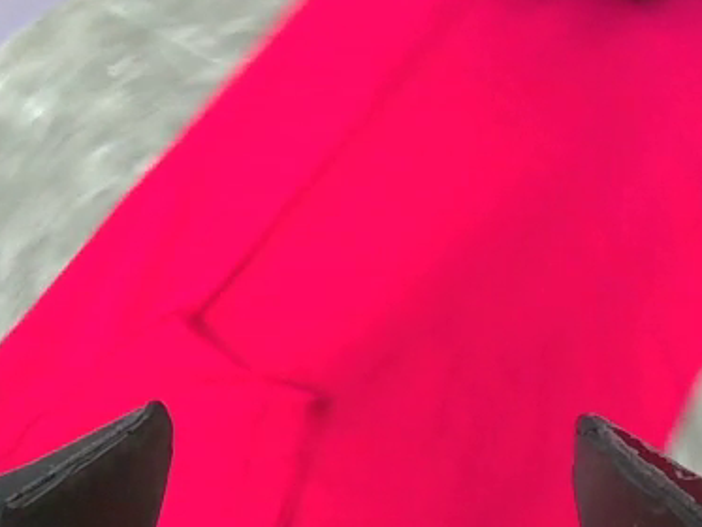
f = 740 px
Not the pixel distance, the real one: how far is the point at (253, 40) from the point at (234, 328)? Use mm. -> 225 mm.
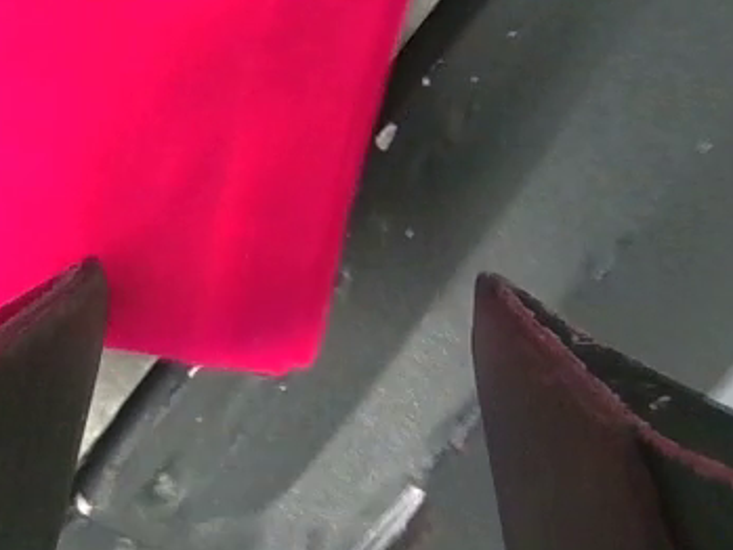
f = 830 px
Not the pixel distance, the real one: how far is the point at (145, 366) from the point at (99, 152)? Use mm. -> 49 mm.
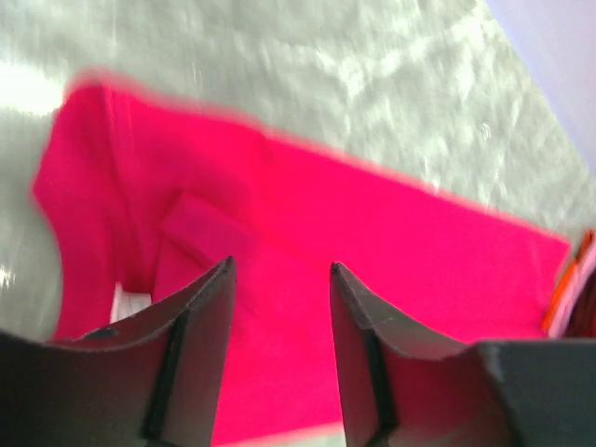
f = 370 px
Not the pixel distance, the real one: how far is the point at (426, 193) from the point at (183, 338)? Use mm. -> 323 mm.
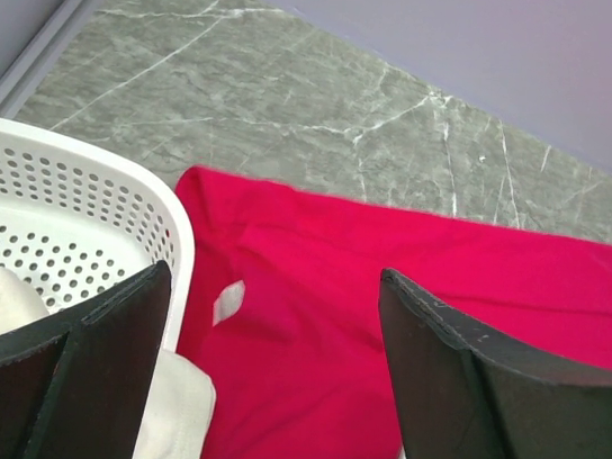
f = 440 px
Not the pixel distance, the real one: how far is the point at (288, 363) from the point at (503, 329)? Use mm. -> 259 mm.
